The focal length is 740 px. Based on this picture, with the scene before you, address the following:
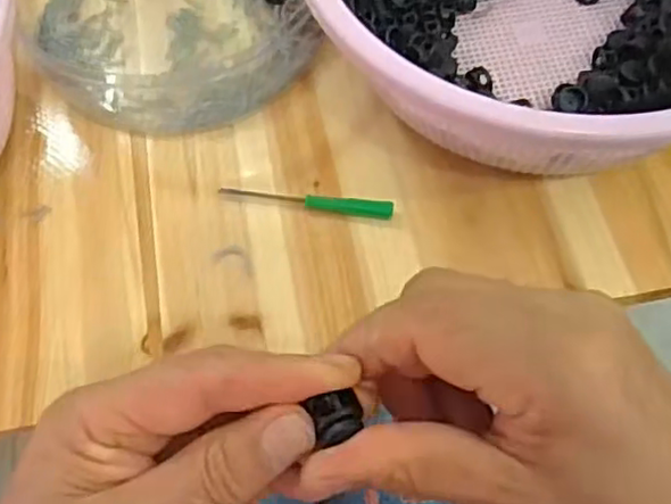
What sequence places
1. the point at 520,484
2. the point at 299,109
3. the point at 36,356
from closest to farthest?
the point at 520,484 → the point at 36,356 → the point at 299,109

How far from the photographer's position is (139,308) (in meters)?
0.400

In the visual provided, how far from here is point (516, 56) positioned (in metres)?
0.454

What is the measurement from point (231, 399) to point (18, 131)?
31.0 centimetres

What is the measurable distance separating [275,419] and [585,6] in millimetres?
371

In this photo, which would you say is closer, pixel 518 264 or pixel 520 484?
pixel 520 484

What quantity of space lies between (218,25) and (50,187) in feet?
0.481

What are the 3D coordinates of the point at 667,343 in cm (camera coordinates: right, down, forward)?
(55.1, 14.8, 125.6)

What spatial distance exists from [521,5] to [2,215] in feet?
1.130

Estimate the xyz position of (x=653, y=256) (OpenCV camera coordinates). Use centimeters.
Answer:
(17.0, 0.1, 40.1)

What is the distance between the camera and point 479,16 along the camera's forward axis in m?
0.465

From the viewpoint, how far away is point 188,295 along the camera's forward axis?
40.1 cm

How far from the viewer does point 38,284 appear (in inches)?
16.06

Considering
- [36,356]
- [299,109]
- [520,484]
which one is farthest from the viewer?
[299,109]

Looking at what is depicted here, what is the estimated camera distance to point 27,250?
41.8 centimetres

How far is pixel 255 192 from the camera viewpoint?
42.5 cm

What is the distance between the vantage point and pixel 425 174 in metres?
0.425

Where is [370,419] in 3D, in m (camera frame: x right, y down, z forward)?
(0.011, 0.051, 0.233)

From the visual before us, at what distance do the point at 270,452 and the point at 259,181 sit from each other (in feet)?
0.767

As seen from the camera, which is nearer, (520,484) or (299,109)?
(520,484)

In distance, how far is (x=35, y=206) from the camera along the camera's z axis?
1.409ft

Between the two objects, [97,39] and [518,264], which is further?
[97,39]

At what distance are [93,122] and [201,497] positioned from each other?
302mm
